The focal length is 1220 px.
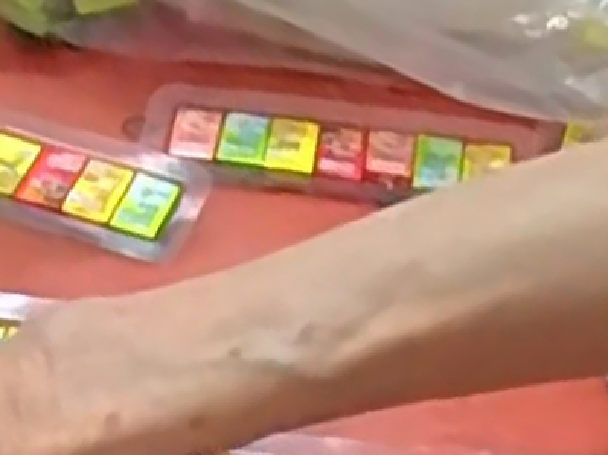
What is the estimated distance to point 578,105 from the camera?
17.13 inches

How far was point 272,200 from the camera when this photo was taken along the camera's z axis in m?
0.414

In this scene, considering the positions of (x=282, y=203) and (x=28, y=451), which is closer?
(x=28, y=451)

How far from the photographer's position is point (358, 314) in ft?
0.894

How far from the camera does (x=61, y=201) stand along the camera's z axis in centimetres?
39.9

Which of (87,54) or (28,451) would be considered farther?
(87,54)

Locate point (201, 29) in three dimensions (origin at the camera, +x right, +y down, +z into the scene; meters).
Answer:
(-0.037, -0.072, 0.450)

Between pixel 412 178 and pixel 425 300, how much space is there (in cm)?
15.4

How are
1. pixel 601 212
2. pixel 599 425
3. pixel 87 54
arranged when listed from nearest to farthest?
1. pixel 601 212
2. pixel 599 425
3. pixel 87 54

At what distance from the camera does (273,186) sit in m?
0.416

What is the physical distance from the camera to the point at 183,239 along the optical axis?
406 millimetres

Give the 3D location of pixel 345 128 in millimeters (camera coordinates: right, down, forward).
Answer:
(14, -35, 436)

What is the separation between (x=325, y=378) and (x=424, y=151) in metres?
0.173

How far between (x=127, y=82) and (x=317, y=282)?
193 mm

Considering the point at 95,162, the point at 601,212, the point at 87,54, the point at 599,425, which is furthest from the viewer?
the point at 87,54

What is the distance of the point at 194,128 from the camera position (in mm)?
429

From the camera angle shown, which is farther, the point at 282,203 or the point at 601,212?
the point at 282,203

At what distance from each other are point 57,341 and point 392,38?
0.198 metres

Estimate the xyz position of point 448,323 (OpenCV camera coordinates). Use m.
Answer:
(0.032, 0.021, 0.269)

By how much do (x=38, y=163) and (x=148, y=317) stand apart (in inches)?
5.56

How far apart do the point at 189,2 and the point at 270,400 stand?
0.216m

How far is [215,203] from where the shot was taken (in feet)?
1.353

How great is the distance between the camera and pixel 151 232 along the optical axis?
0.403 m
